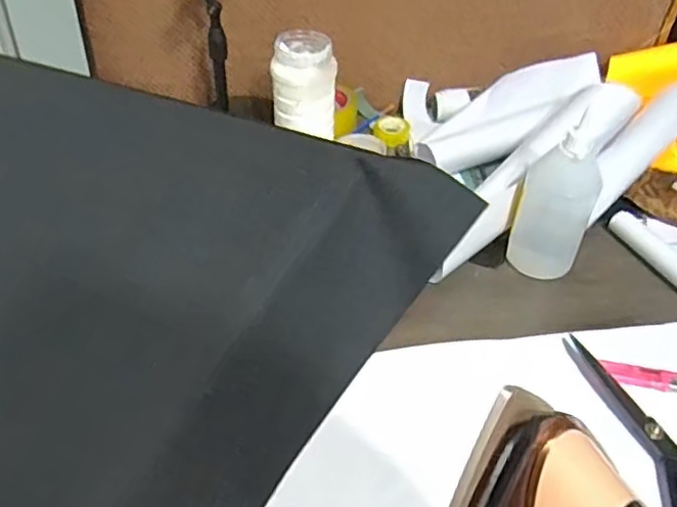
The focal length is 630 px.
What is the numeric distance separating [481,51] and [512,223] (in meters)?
0.362

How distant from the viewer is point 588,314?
2.282ft

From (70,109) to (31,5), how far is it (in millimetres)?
350

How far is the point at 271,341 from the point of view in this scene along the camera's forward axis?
224mm

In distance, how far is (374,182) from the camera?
23.5 cm

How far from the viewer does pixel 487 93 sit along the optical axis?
2.789ft

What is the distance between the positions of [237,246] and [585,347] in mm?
509

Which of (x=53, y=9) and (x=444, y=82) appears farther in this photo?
(x=444, y=82)

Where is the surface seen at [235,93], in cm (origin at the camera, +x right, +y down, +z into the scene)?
(-15.2, -23.6, 93.4)

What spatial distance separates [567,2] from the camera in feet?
2.967

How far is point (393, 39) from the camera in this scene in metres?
0.930

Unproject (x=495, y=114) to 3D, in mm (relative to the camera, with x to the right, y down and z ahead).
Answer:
(206, -182, 831)

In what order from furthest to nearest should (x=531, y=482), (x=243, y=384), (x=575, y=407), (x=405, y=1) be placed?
(x=405, y=1) → (x=575, y=407) → (x=243, y=384) → (x=531, y=482)

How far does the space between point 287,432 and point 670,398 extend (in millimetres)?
498

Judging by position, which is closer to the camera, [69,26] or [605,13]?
[69,26]

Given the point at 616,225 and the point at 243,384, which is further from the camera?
the point at 616,225

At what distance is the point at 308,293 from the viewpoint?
0.746 feet

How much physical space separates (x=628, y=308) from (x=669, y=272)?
0.072 metres

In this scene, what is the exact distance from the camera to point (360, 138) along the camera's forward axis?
0.916 metres

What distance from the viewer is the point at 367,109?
96.5 cm

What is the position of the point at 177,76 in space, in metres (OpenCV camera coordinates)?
(-0.238, -0.262, 0.937)

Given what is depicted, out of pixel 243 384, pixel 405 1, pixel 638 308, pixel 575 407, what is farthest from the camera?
pixel 405 1

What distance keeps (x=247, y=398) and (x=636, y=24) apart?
3.011 feet
